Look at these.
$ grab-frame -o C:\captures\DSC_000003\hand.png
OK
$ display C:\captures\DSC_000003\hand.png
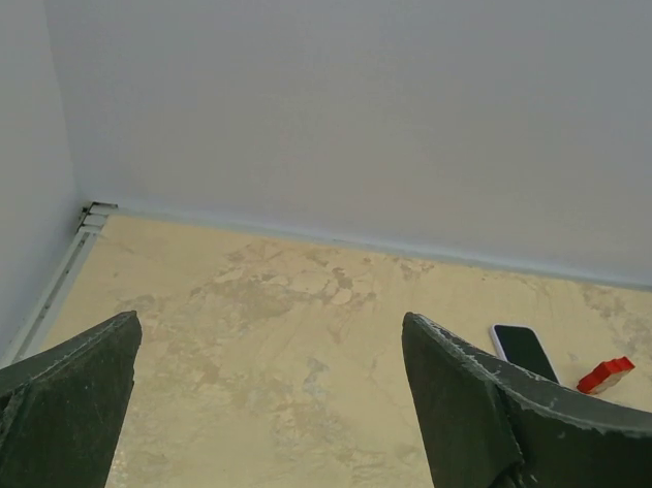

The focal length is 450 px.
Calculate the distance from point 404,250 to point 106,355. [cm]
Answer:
About 73.0 cm
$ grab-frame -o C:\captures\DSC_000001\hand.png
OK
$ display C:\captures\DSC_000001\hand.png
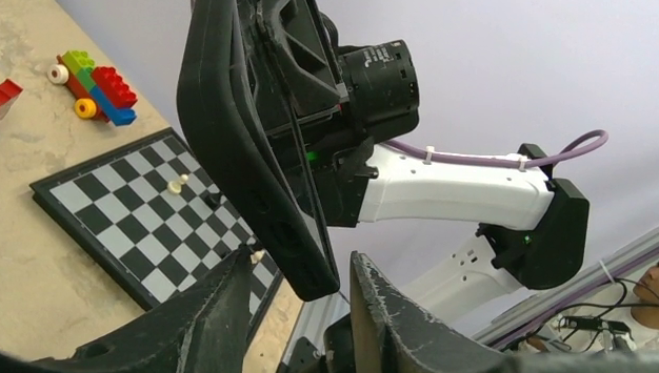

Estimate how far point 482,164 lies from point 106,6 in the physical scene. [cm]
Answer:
About 71.9 cm
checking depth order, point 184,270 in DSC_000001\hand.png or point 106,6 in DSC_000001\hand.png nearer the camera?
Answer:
Point 184,270 in DSC_000001\hand.png
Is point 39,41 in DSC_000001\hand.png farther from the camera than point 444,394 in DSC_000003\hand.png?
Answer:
Yes
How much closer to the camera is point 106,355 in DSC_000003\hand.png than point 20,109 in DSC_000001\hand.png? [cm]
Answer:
44.6 cm
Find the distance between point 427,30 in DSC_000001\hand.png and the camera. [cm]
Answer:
About 72.7 cm
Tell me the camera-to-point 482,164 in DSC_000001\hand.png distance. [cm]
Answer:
About 42.8 cm
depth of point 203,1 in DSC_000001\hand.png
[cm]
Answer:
About 11.7 cm
